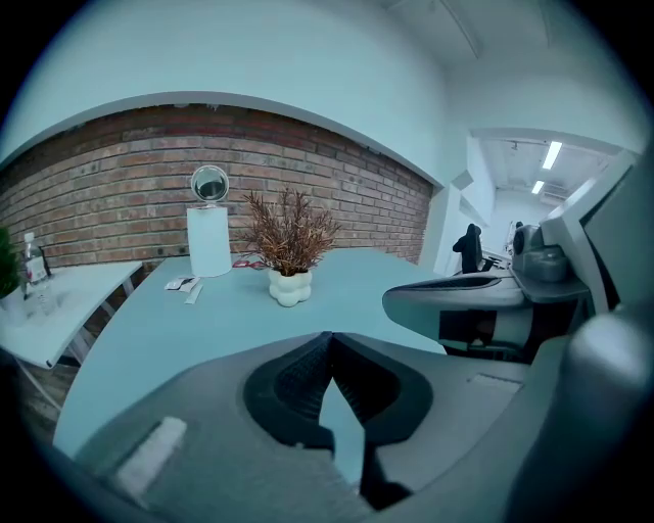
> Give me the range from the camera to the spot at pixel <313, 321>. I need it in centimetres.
Approximately 32.2 cm.
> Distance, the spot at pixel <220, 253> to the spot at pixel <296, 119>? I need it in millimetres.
My estimate is 704 mm.
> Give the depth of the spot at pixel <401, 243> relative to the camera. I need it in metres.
I'd say 1.324 m.
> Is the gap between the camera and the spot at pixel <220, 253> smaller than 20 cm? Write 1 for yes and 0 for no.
0
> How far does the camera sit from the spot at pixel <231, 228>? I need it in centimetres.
The depth is 64.4 cm.
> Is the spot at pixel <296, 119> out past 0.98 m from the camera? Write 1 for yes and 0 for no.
0
